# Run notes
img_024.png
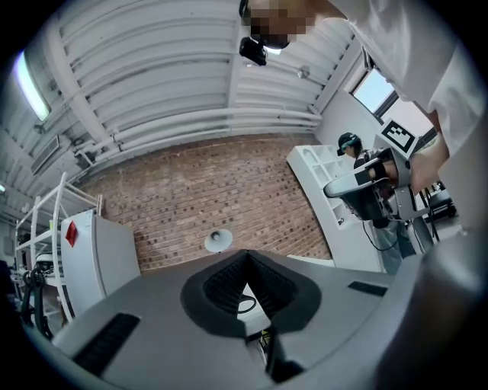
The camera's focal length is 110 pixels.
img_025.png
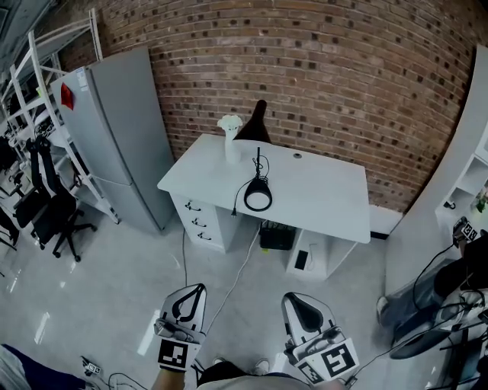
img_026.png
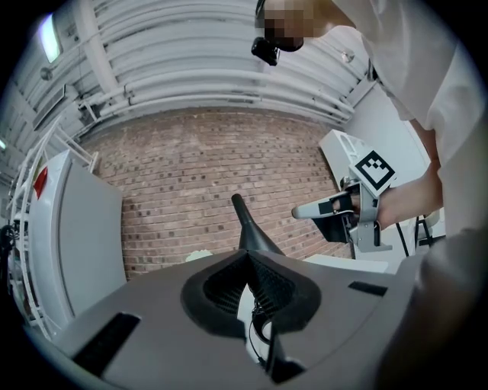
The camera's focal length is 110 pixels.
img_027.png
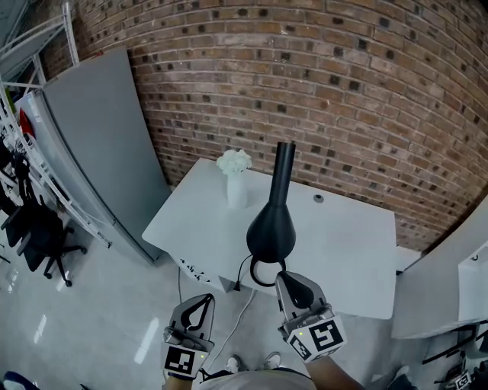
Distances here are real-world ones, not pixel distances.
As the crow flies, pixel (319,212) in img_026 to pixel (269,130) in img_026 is fifty-one inches.
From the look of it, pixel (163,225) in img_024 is forty inches from the camera.
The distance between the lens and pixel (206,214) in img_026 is thirty-two inches.
